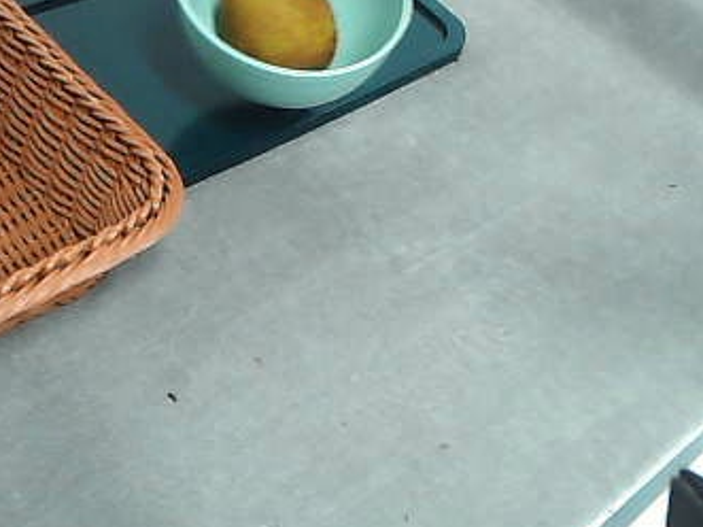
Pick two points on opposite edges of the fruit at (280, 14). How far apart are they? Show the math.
Real size ≈ 6.2 cm
Opposite edges: (219, 14), (334, 14)
Size in the image = 334 − 219 = 115 px
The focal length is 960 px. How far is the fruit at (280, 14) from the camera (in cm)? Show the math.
Distance = focal length × real size / size in the image = 960 × 6.2 / 115 = 51.8 cm
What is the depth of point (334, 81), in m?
0.503
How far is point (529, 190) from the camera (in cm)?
54.2
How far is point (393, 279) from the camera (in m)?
0.483
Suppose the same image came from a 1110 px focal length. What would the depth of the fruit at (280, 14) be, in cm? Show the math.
Distance = focal length × real size / size in the image = 1110 × 6.2 / 115 = 59.8 cm
